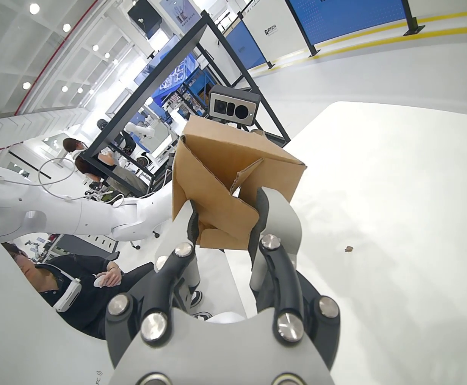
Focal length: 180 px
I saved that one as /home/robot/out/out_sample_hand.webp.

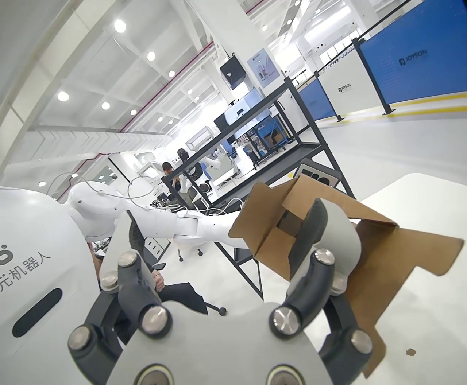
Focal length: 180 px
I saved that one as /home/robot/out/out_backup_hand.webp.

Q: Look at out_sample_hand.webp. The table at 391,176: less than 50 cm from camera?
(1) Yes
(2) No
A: 1
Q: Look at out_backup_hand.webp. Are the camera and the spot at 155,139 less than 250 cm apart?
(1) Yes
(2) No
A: 2
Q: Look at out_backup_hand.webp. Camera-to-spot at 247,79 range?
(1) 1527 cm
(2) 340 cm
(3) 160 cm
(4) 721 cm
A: 2
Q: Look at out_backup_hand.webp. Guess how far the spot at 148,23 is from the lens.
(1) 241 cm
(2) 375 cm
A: 2
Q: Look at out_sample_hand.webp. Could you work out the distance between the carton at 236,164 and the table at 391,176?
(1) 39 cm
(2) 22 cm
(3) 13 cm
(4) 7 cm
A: 1
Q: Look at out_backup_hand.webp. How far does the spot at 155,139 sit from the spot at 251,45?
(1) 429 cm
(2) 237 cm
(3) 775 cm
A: 1
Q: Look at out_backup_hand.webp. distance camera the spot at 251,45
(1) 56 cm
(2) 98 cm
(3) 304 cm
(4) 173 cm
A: 3
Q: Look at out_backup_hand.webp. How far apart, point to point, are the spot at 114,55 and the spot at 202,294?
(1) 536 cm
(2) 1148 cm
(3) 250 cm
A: 1
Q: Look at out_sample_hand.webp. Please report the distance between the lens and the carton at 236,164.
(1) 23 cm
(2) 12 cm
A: 2
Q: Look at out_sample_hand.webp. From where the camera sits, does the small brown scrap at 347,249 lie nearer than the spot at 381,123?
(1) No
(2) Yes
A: 2
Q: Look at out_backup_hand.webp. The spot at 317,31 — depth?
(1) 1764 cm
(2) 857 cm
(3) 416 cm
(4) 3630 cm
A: 3
